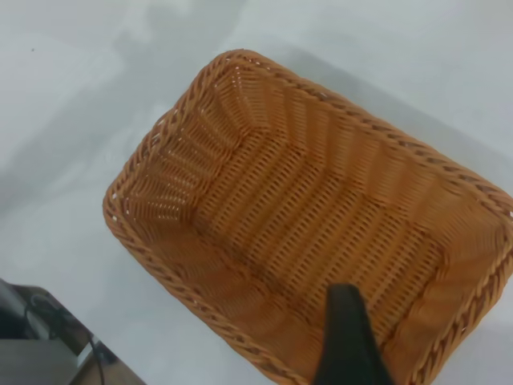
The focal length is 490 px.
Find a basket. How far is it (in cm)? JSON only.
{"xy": [313, 233], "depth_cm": 44.3}
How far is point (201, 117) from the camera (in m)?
0.44
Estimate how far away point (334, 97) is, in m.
0.40
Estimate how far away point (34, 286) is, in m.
0.53
